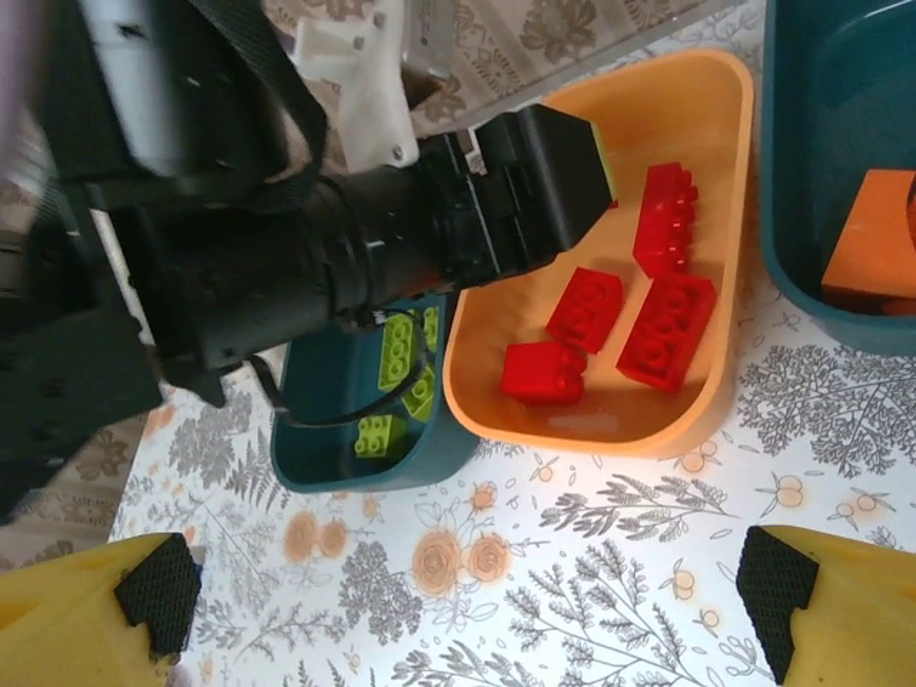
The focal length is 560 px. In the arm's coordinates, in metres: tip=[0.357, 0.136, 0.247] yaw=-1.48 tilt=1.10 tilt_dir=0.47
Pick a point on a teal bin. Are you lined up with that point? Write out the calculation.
Teal bin: at (840, 56)
Spot straight below the gripper: (767, 624)
Gap right in the image ≈ 0.126 m
Gap up in the image ≈ 0.294 m
Image right, in the arm's axes = (cos(yaw), sin(yaw)) = (cos(-1.48), sin(-1.48)) = (0.091, -0.996)
Image up, in the arm's axes = (-sin(yaw), cos(yaw)) = (0.996, 0.091)
Move = gap right × image right + gap up × image up = 0.126 × (0.091, -0.996) + 0.294 × (0.996, 0.091) = (0.304, -0.099) m
Goal = tip + move = (0.357, 0.136) + (0.304, -0.099) = (0.661, 0.037) m
Distance to move = √(0.304² + (-0.099)²) = 0.320 m
Lined up (within 0.02 m)? 0.320 ≥ 0.02, so no
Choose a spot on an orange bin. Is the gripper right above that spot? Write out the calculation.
Orange bin: at (676, 108)
Spot straight below the gripper: (767, 624)
Gap right in the image ≈ 0.035 m (as if seen from straight overhead; perspective puts the point's pixel left of the landing spot)
Gap up in the image ≈ 0.294 m
Image right, in the arm's axes = (cos(yaw), sin(yaw)) = (cos(-1.48), sin(-1.48)) = (0.091, -0.996)
Image up, in the arm's axes = (-sin(yaw), cos(yaw)) = (0.996, 0.091)
Move = gap right × image right + gap up × image up = 0.035 × (0.091, -0.996) + 0.294 × (0.996, 0.091) = (0.296, -0.008) m
Goal = tip + move = (0.357, 0.136) + (0.296, -0.008) = (0.653, 0.128) m
Distance to move = √(0.296² + (-0.008)²) = 0.296 m
Lined up (within 0.02 m)? 0.296 ≥ 0.02, so no
